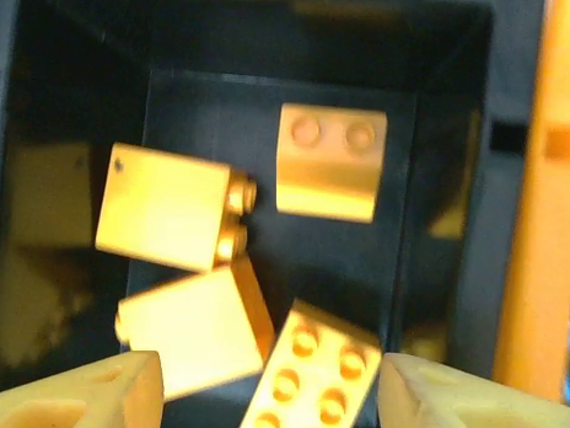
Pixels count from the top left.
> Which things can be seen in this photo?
Several yellow toy blocks, a dark bin, an orange-yellow object along the right side and two pale yellow gripper fingers are in view.
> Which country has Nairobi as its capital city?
Nairobi is the capital of Kenya.
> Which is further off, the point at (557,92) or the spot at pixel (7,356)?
spot at pixel (7,356)
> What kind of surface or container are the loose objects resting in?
They are resting on the floor of a dark, straight-sided bin.
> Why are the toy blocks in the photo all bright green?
They aren't green; the toy blocks are yellow.
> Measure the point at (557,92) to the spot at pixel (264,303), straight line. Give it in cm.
11.3
